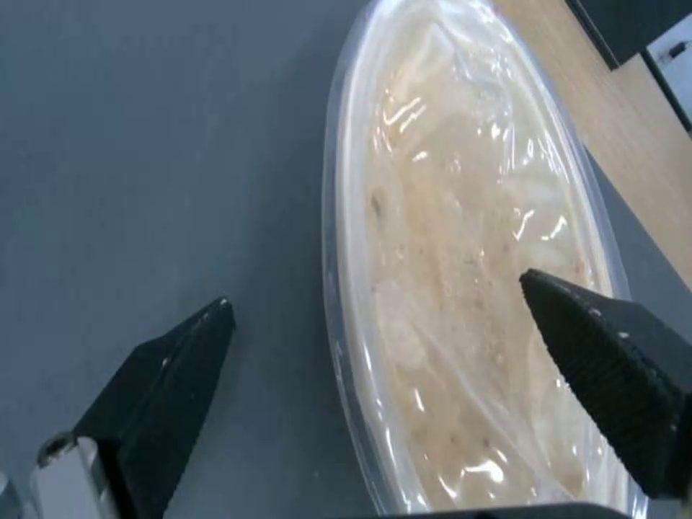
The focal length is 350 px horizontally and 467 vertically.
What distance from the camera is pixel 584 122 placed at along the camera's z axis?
372 mm

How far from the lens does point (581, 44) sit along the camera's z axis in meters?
0.41

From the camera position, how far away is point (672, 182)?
466mm

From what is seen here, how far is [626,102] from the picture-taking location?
1.454 ft

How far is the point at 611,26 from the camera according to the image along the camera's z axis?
1.355 feet

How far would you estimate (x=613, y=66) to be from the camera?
436mm

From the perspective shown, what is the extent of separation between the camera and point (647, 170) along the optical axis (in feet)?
1.42
